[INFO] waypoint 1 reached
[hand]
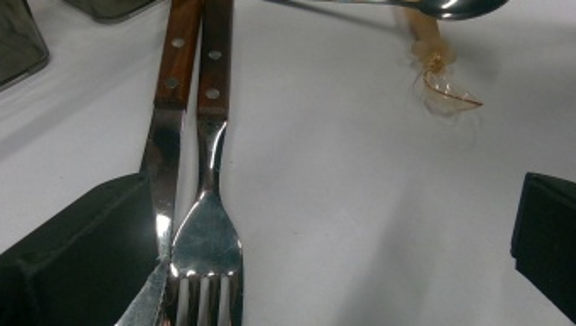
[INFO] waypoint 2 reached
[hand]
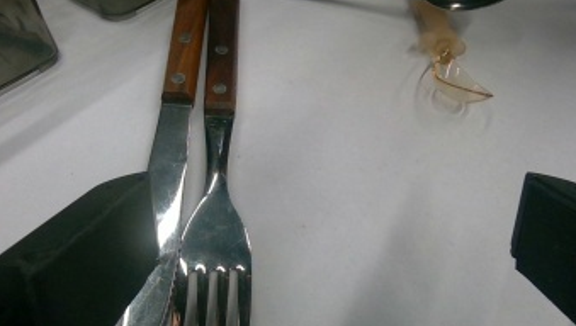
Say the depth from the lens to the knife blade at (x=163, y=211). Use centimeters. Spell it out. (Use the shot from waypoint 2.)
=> thirteen centimetres
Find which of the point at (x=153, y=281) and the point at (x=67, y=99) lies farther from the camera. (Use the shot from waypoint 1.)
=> the point at (x=67, y=99)
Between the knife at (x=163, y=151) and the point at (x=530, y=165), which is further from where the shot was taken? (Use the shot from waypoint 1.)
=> the point at (x=530, y=165)
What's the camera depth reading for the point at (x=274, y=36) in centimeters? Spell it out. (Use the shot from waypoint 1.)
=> twenty-one centimetres
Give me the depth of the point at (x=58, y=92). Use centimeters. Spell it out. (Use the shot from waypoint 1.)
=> sixteen centimetres
